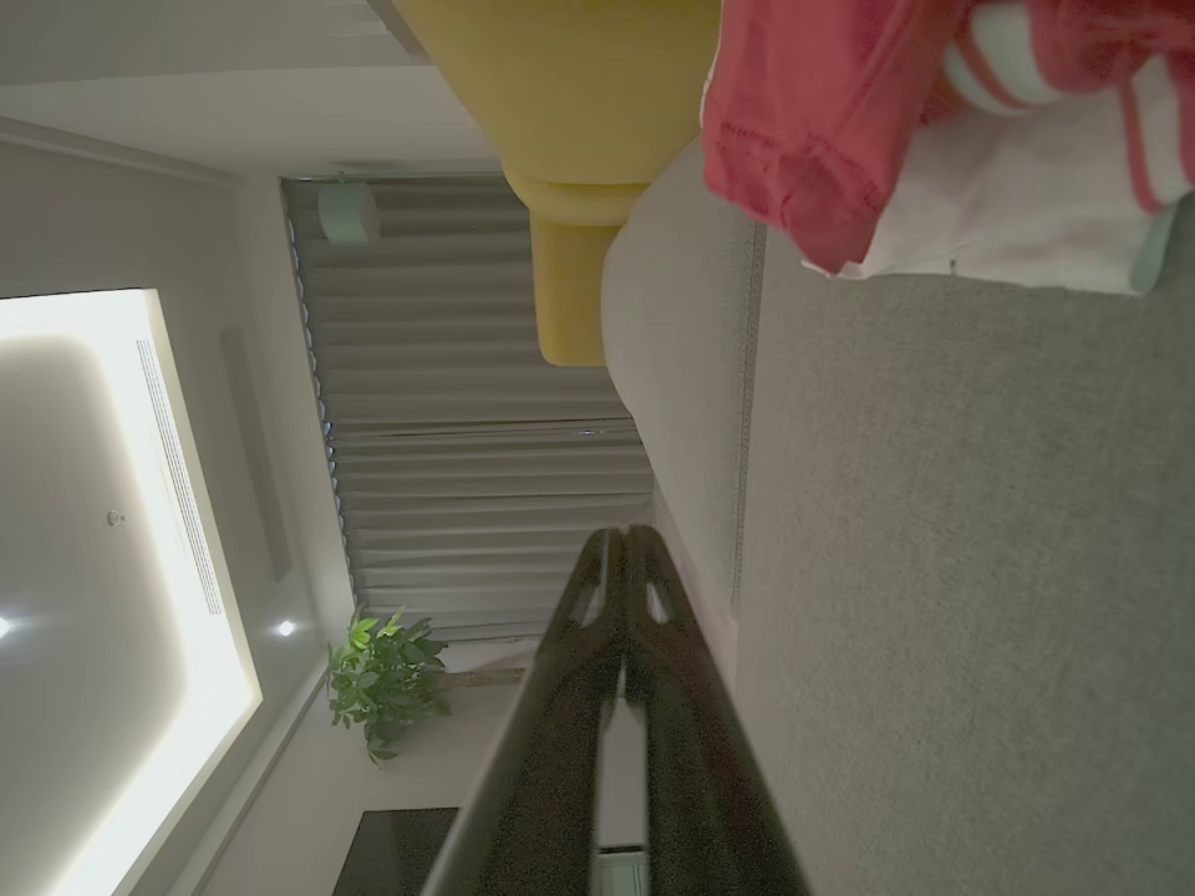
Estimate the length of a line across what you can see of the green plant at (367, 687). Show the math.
Real size ≈ 58.5 cm
Endpoints: (327, 690), (436, 684)
Size in pixels = √((436 - 327)² + (690 - 684)²) = 109 px
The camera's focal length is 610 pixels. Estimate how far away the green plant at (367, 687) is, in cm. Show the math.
Distance = focal length × real size / size in pixels = 610 × 58.5 / 109 = 327.4 cm
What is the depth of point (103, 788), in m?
2.503
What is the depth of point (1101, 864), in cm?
13.3
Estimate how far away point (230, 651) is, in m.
3.244
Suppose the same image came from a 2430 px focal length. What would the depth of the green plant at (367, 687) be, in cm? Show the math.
Distance = focal length × real size / size in pixels = 2430 × 58.5 / 109 = 1304.2 cm
